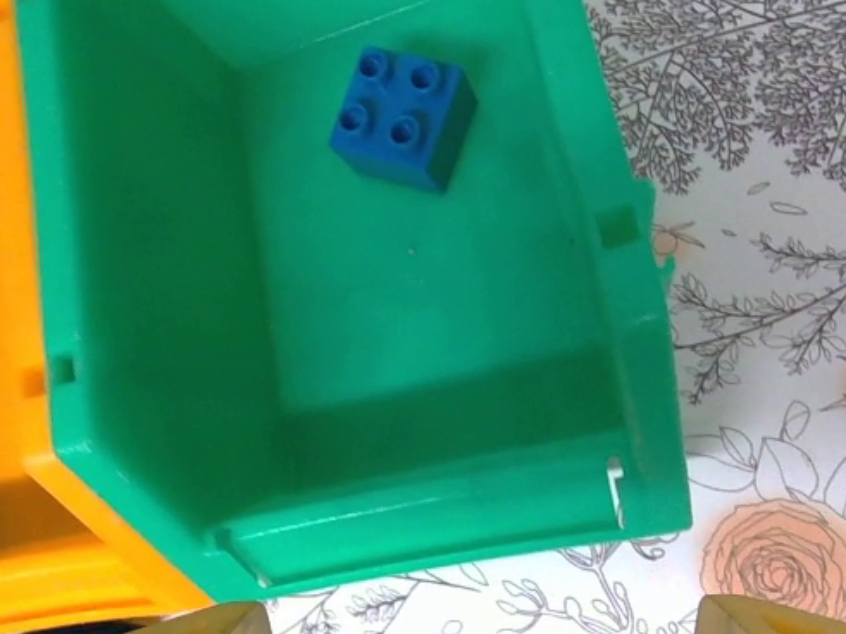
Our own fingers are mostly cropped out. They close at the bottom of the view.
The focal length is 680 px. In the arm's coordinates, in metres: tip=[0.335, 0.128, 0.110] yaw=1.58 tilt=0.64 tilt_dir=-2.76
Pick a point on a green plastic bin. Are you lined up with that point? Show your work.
Green plastic bin: at (435, 538)
Spot straight below the gripper: (573, 553)
Offset right in the image ≈ -0.027 m
Offset up in the image ≈ 0.007 m
Image right, in the arm's axes = (cos(yaw), sin(yaw)) = (cos(1.58), sin(1.58)) = (-0.009, 1.000)
Image up, in the arm's axes = (-sin(yaw), cos(yaw)) = (-1.000, -0.009)
Move = offset right * image right + offset up * image up = -0.027 * (-0.009, 1.000) + 0.007 * (-1.000, -0.009) = (-0.007, -0.027) m
New position = tip + move = (0.335, 0.128) + (-0.007, -0.027) = (0.328, 0.101) m
Distance to move = sqrt((-0.007)^2 + (-0.027)^2) = 0.028 m
Lined up (within 0.02 m)? 0.028 >= 0.02, so no
